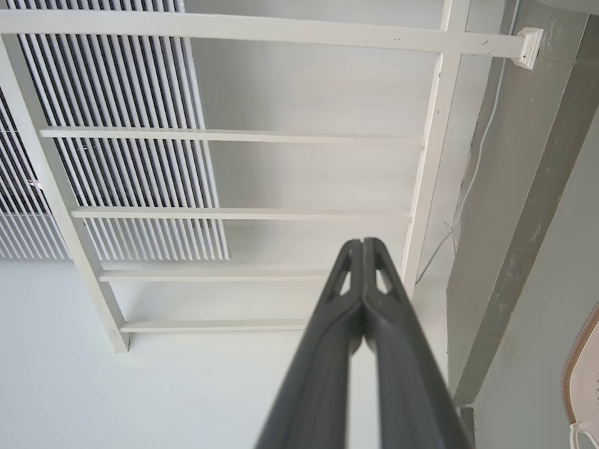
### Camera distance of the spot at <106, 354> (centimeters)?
116.6 cm

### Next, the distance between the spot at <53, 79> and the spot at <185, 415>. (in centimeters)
93.6 cm

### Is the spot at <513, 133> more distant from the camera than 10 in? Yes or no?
yes

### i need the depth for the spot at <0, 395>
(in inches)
45.3 in

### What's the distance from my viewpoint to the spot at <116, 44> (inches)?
28.8 in

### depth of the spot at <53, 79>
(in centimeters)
78.5 cm

